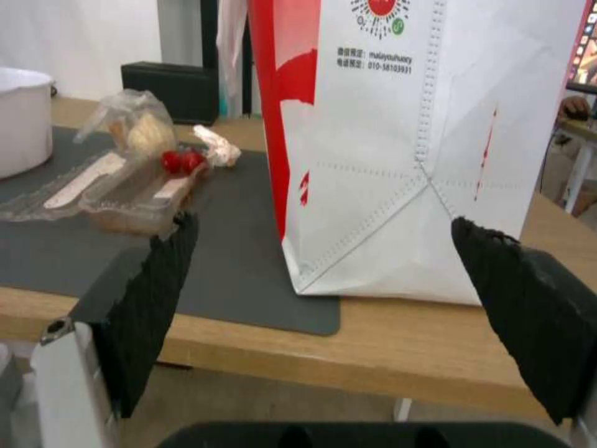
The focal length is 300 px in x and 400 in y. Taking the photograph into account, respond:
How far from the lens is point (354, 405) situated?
1.16 metres

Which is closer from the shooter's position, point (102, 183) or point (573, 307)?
point (573, 307)

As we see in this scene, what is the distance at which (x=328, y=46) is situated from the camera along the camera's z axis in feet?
0.76

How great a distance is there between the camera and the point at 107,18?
82.3 cm

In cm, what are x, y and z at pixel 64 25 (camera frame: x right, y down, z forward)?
(-65.6, -41.7, 83.7)

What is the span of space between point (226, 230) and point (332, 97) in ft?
0.61

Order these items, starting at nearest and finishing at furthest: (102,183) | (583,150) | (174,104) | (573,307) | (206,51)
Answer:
1. (573,307)
2. (102,183)
3. (174,104)
4. (206,51)
5. (583,150)

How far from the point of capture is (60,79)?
887 mm

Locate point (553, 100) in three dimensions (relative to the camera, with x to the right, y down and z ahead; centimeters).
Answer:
(20.2, -7.4, 24.0)

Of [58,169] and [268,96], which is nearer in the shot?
[268,96]

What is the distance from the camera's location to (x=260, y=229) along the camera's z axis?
1.222 feet

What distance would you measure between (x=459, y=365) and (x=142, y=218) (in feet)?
1.08

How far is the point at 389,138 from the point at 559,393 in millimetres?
187

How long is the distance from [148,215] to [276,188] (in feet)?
0.49

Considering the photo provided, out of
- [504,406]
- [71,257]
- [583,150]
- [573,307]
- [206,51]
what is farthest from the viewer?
[583,150]

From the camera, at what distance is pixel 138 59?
849 millimetres

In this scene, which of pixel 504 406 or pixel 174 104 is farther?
pixel 174 104

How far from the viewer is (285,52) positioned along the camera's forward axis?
0.25m

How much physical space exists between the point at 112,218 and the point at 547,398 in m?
0.38

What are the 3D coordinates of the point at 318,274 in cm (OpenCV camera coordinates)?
(1.7, 3.5, 28.1)

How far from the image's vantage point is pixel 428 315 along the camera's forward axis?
0.944 ft

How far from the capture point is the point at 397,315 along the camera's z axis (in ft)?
0.93
